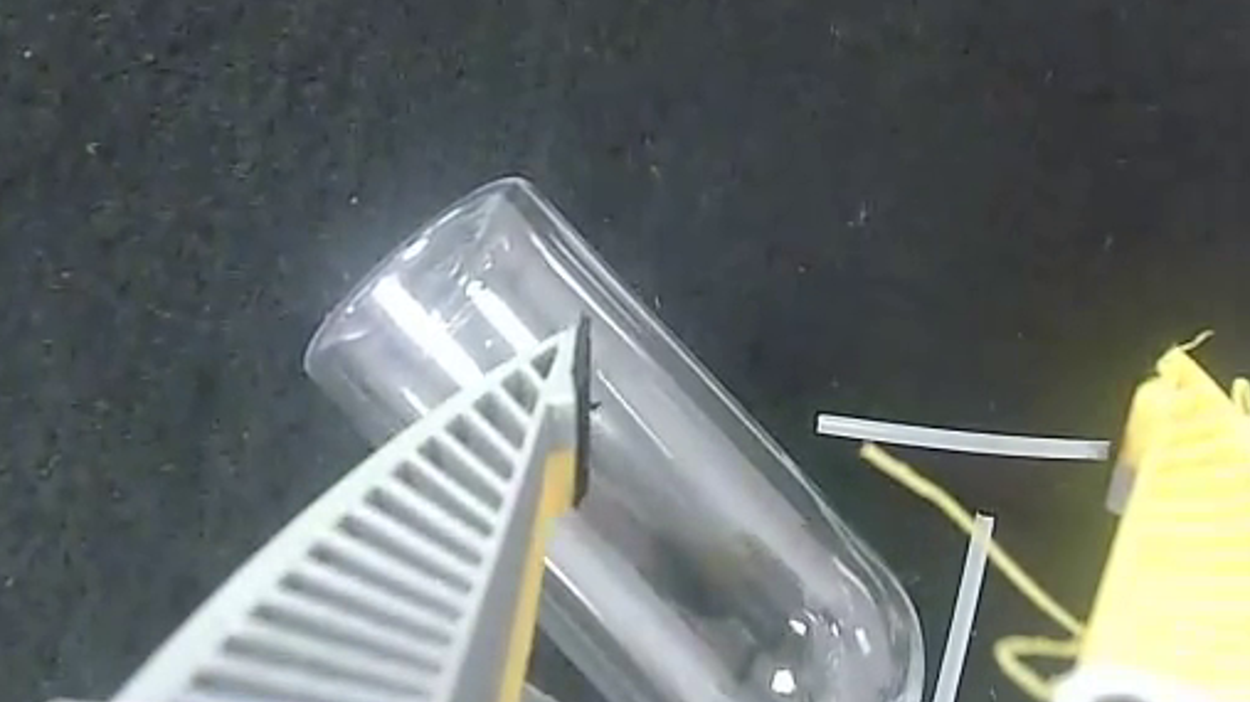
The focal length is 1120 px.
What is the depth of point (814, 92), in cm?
21.2
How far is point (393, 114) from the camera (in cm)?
20.0
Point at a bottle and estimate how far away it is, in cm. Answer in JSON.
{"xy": [711, 597], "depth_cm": 14.8}
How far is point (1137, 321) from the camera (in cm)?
20.6
